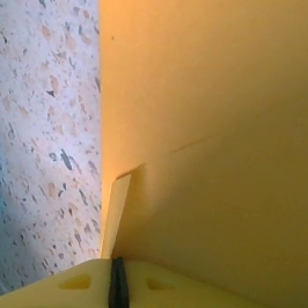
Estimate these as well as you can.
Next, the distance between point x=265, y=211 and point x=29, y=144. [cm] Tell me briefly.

The Euclidean distance from point x=265, y=211 to point x=29, y=144 measures 7.1cm.

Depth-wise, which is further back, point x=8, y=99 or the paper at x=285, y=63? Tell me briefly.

Of point x=8, y=99 and the paper at x=285, y=63, the one with the larger depth is point x=8, y=99.

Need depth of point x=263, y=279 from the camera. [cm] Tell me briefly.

The distance from the camera to point x=263, y=279 is 7.0cm.

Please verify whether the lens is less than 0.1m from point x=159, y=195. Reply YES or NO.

YES

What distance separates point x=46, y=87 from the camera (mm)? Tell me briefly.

Looking through the camera, point x=46, y=87 is about 101mm away.

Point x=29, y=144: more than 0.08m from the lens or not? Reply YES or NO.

YES

